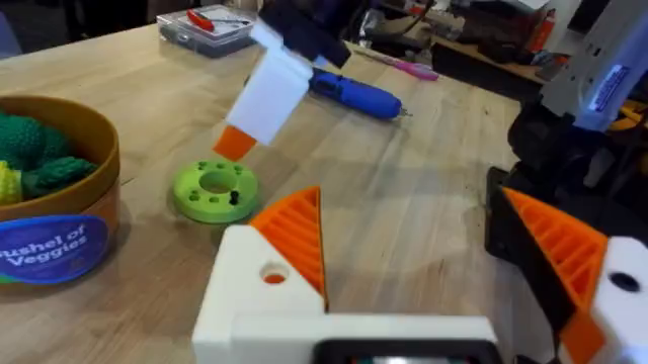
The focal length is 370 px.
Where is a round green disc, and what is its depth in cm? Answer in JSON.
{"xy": [215, 185], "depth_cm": 40.7}
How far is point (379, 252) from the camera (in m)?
0.388
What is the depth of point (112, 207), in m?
0.289
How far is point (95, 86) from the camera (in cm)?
52.4
